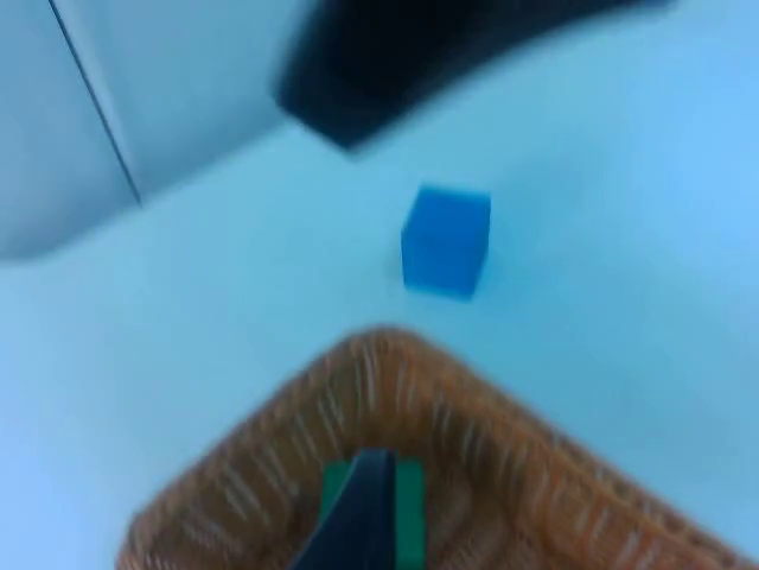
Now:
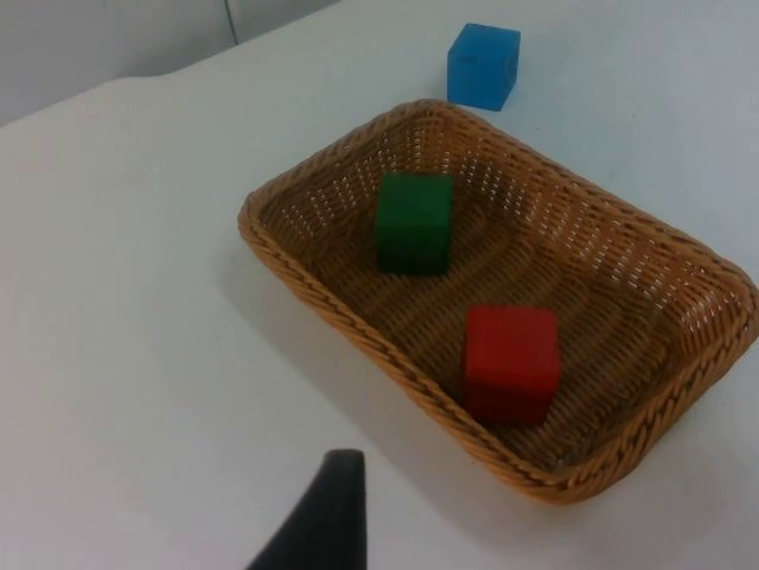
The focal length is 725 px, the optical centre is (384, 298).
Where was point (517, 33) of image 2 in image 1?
[487, 200]
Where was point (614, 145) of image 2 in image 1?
[624, 347]
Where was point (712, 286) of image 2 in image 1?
out of view
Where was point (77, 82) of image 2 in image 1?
out of view
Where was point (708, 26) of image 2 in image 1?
[714, 160]
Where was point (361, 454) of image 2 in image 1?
out of view
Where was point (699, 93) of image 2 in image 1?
[718, 261]
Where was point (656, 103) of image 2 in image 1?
[667, 280]
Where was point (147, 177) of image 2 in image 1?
[11, 426]
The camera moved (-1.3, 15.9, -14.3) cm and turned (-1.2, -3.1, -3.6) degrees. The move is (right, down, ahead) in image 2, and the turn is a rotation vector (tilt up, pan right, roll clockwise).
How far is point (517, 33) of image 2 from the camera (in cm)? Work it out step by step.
In image 1: (487, 200)
Lens distortion: small
Corrected for the turn = (487, 200) rotated by (1.2, 3.1, 3.6) degrees = (534, 191)
Parallax in y = 191 - 33 = 158 px
Pixels from centre = 191 - 298 = -107 px
Depth = (focal length * move down - pixels from centre * move ahead) / parallax = (725 * 15.9 - (-107) * (-14.3)) / 158 = (11527.5 - 1530.1) / 158 = 9997.4 / 158 = 63.3 cm
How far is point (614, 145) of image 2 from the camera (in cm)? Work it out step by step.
In image 1: (624, 347)
Lens distortion: small
Corrected for the turn = (624, 347) rotated by (1.2, 3.1, 3.6) degrees = (665, 349)
Parallax in y = 349 - 145 = 204 px
Pixels from centre = 349 - 298 = 51 px
Depth = (focal length * move down - pixels from centre * move ahead) / parallax = (725 * 15.9 - 51 * (-14.3)) / 204 = (11527.5 - (-729.3)) / 204 = 12256.8 / 204 = 60.1 cm
